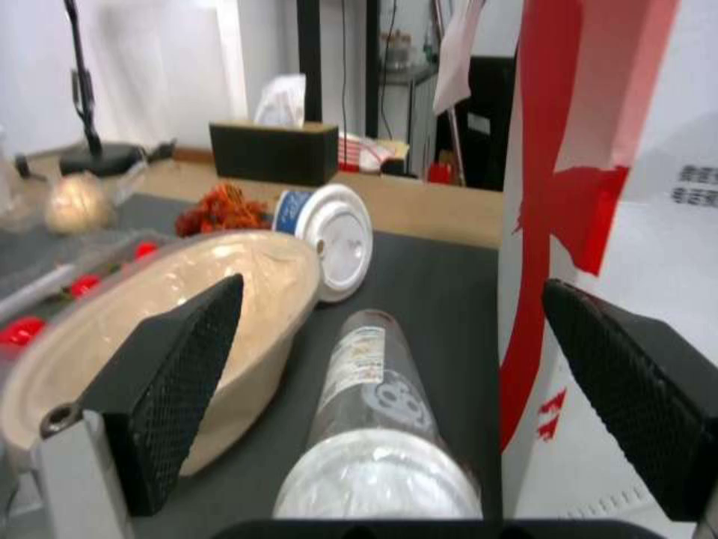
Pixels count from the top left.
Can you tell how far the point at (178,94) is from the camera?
~31.0 in
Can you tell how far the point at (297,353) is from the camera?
~12.9 in
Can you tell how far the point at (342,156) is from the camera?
~43.6 in
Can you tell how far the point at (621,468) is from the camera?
~6.0 in
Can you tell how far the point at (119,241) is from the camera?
~16.7 in
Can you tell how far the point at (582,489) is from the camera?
~6.4 in
